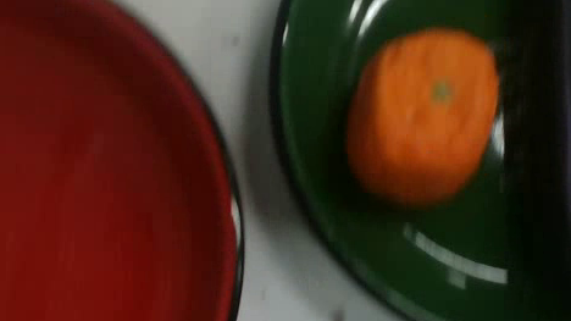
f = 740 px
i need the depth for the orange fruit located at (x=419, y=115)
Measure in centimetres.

Its depth is about 27.6 cm.

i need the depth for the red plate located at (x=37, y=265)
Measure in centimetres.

Its depth is about 31.6 cm.

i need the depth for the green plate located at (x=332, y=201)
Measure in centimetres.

Its depth is about 30.6 cm.

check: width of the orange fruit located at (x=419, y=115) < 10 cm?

yes

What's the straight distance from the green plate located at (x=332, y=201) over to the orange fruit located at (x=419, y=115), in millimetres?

Just about 52 mm.

